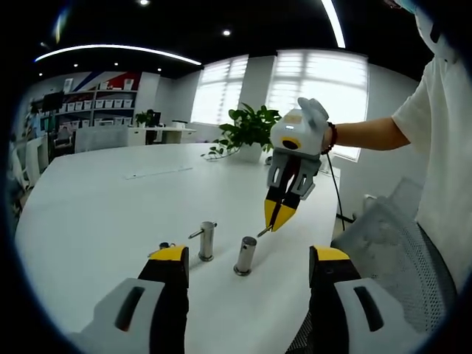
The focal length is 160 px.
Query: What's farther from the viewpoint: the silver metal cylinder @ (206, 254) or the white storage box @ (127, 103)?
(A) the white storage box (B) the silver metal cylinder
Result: A
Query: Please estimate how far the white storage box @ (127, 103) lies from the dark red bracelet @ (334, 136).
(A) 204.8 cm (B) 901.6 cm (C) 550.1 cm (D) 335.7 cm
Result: C
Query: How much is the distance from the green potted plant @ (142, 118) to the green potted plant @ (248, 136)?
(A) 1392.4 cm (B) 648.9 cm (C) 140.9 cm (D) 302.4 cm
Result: D
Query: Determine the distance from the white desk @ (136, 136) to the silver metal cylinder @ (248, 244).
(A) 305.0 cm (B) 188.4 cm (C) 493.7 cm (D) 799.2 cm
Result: A
